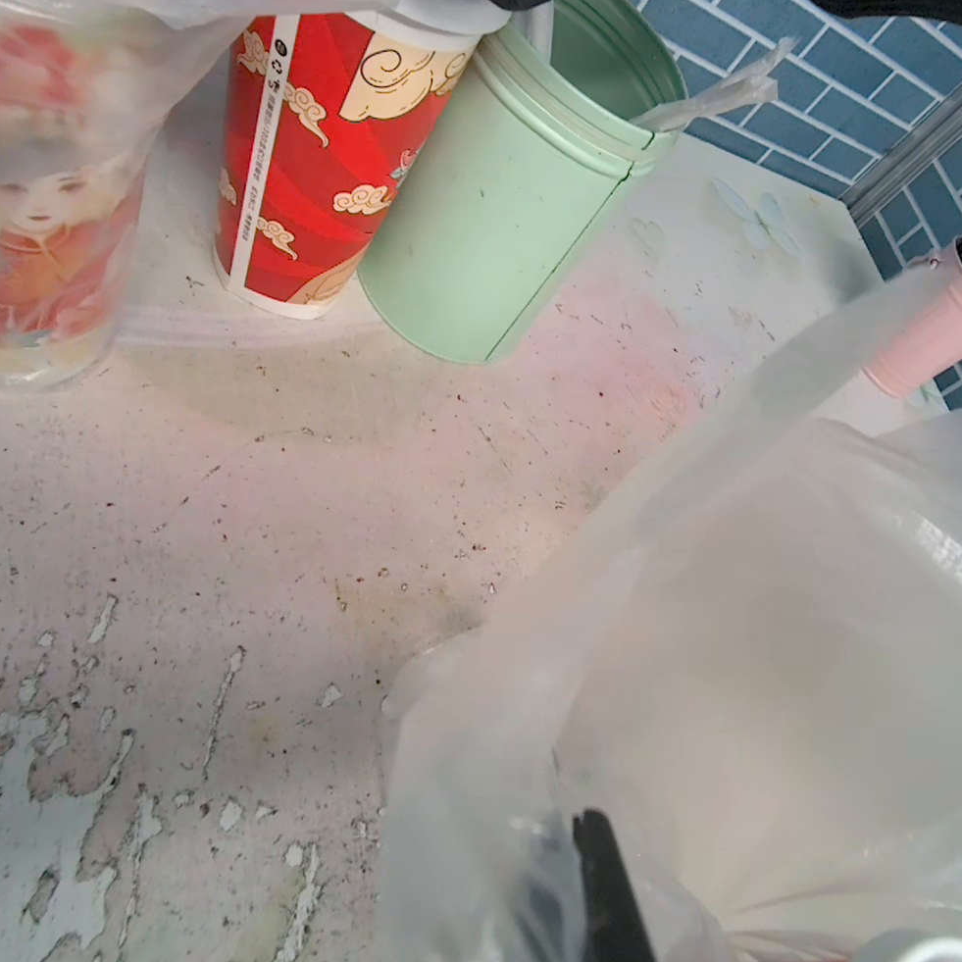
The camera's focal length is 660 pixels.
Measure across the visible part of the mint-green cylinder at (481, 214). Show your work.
Actual size ≈ 18.9 cm
Opposite edges: (392, 327), (639, 16)
Size in pixels = √((639 − 392)² + (327 − 16)²) = 397 px
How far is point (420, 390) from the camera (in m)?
0.342
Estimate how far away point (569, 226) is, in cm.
30.2
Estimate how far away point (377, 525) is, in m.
0.298
